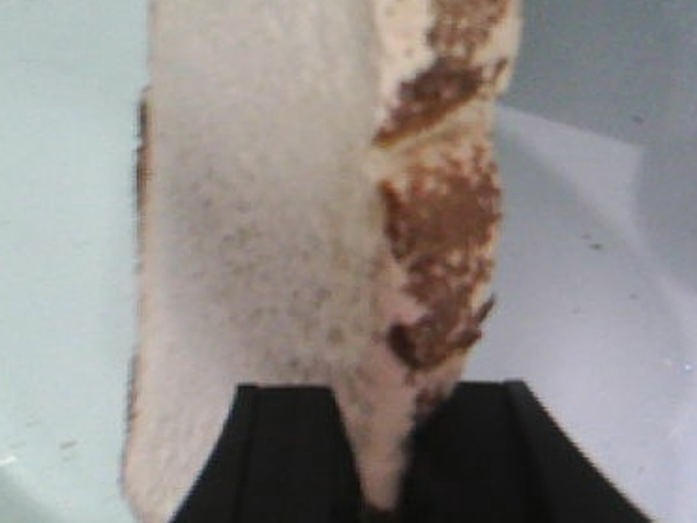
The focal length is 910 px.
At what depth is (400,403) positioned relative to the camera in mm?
99

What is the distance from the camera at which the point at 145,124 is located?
154 millimetres

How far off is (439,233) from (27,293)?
0.174m

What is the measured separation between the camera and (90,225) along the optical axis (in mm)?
228

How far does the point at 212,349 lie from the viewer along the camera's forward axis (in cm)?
13.8

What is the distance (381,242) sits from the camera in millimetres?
95

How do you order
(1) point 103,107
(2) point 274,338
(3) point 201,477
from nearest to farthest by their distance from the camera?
1. (3) point 201,477
2. (2) point 274,338
3. (1) point 103,107

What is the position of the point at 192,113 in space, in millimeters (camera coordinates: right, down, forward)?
(-23, -22, 135)

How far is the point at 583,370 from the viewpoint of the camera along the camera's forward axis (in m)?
0.181

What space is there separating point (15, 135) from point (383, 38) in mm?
169

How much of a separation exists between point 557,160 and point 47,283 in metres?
0.135

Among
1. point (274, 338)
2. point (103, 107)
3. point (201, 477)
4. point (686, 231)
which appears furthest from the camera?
point (103, 107)

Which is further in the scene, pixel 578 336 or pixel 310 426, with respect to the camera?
pixel 578 336

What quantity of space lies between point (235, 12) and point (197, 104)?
0.75 inches

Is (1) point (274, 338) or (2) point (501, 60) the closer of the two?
(2) point (501, 60)

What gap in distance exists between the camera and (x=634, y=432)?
0.178m

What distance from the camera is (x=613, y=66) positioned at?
6.59 inches

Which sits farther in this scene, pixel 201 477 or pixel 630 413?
pixel 630 413

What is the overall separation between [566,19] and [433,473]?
0.106 m

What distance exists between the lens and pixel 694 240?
0.167 meters

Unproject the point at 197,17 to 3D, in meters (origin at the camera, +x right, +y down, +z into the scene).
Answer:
(-0.021, -0.035, 0.129)

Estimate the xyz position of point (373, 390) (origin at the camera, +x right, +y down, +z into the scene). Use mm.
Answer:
(3, 14, 99)
